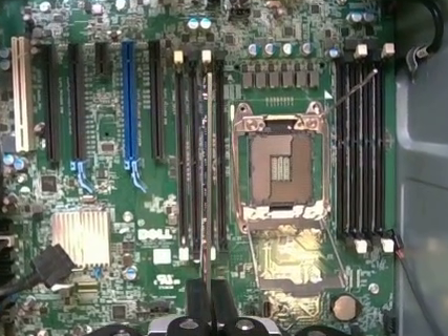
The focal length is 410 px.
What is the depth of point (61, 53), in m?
0.32
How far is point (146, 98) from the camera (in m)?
0.32
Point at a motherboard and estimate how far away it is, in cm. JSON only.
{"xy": [184, 123], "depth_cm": 32.4}
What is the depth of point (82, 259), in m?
0.32
